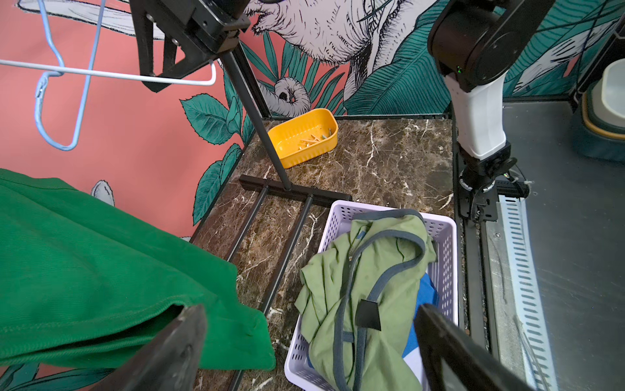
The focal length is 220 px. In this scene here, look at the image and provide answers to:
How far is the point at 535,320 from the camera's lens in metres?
0.38

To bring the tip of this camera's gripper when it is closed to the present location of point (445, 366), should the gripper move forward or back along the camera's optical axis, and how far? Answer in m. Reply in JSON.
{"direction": "back", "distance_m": 0.018}

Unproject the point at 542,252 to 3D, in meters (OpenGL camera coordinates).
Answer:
(0.467, -0.117, -0.434)

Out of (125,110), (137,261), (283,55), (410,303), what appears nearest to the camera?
(137,261)

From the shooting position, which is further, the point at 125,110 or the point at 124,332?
the point at 125,110

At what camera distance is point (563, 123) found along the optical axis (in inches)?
22.34

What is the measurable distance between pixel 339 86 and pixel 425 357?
83.6 cm

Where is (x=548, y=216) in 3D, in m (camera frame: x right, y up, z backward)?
(0.513, -0.054, -0.465)

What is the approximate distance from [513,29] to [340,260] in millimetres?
394

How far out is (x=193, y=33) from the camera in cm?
18.4

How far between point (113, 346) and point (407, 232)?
412 millimetres

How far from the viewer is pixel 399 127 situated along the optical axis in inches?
28.46

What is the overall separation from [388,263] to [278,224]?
0.33 m

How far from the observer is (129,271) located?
0.850ft

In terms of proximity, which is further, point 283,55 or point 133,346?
point 283,55

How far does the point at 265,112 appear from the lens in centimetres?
100.0

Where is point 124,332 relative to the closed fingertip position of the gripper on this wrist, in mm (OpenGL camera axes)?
(-155, -63, -90)

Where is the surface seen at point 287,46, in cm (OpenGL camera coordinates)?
(-6.6, 46.3, -75.6)

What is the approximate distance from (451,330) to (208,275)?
506 millimetres

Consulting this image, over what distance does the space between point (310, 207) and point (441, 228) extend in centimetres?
31.5

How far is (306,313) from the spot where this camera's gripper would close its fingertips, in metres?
0.34

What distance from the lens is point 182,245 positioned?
462mm

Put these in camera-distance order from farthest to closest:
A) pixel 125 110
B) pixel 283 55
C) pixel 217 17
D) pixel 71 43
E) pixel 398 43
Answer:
1. pixel 283 55
2. pixel 398 43
3. pixel 125 110
4. pixel 71 43
5. pixel 217 17

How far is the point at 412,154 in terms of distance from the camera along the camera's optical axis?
651 millimetres

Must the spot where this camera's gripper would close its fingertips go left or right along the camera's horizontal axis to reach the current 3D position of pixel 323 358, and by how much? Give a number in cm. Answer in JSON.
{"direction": "right", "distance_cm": 2.5}

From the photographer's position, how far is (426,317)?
0.287 ft

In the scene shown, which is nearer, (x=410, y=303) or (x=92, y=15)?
(x=410, y=303)
